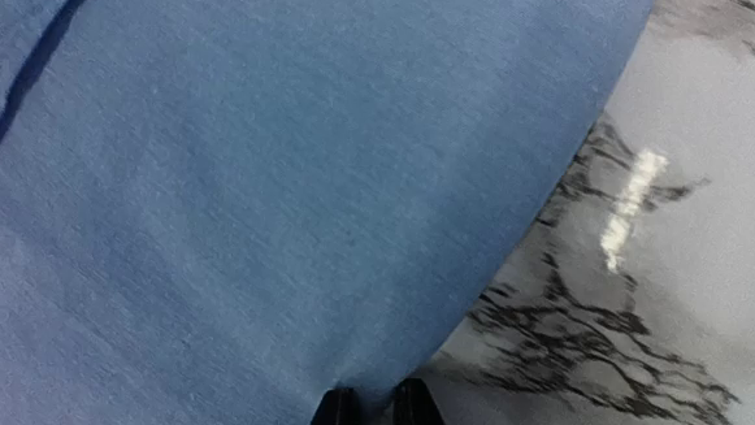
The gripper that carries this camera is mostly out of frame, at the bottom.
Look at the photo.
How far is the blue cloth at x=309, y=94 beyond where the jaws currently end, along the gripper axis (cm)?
I'd say 4.4 centimetres.
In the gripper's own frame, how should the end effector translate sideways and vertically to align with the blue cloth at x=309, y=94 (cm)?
Move 1.4 centimetres left and 6.0 centimetres up.
